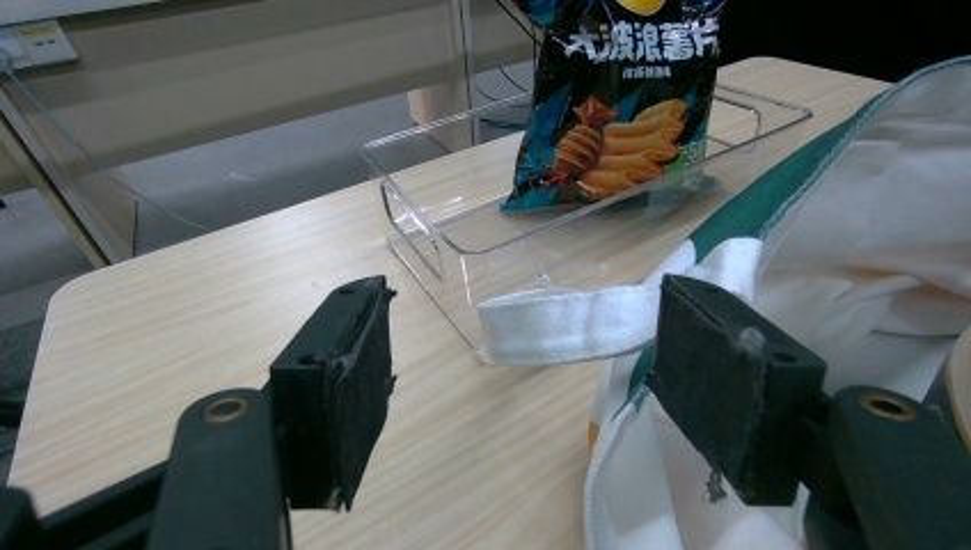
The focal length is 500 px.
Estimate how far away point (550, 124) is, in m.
0.325
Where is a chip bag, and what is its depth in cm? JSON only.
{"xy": [628, 53], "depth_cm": 29.3}
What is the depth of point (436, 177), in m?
0.439
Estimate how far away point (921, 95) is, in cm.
18.7
